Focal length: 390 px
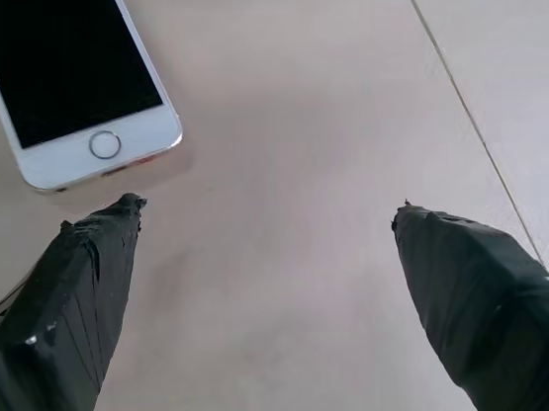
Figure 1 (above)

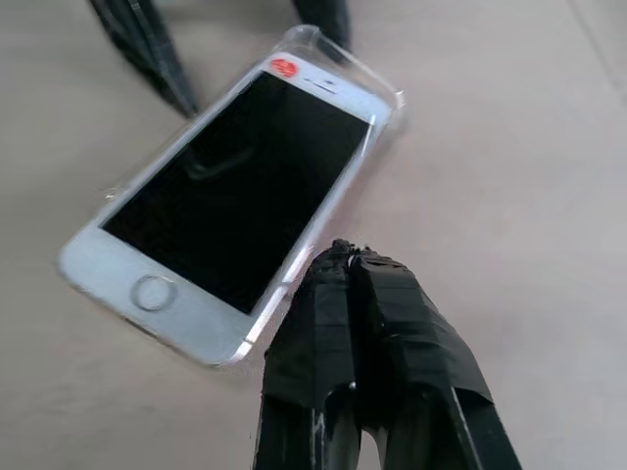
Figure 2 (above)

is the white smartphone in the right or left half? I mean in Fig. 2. left
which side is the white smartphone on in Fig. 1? left
